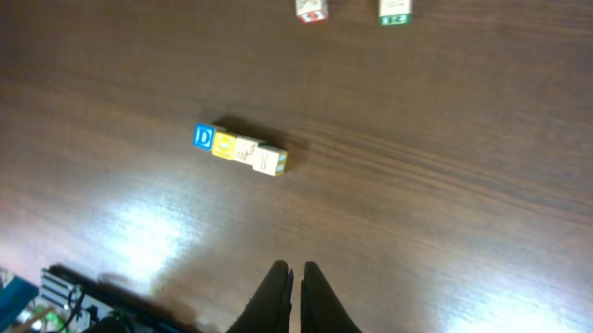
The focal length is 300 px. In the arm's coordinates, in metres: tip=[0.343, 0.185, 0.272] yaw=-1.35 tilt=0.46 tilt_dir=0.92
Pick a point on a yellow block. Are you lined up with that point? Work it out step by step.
Yellow block: at (225, 139)
Spot straight below the gripper: (367, 177)
Gap right in the picture ≈ -0.176 m
Gap up in the picture ≈ 0.045 m
Picture right, in the arm's axes = (cos(yaw), sin(yaw)) = (cos(-1.35), sin(-1.35)) = (0.219, -0.976)
Picture up, in the arm's axes = (-sin(yaw), cos(yaw)) = (0.976, 0.219)
Move = gap right × picture right + gap up × picture up = -0.176 × (0.219, -0.976) + 0.045 × (0.976, 0.219) = (0.005, 0.182) m
Goal = tip + move = (0.343, 0.185) + (0.005, 0.182) = (0.348, 0.367) m
Distance to move = √(0.005² + 0.182²) = 0.182 m
Lined up (within 0.02 m)? 0.182 ≥ 0.02, so no
